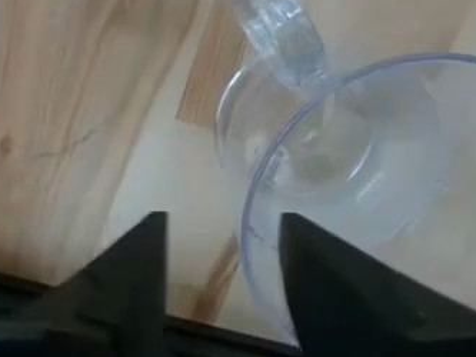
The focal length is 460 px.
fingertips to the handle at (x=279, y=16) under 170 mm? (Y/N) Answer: Y
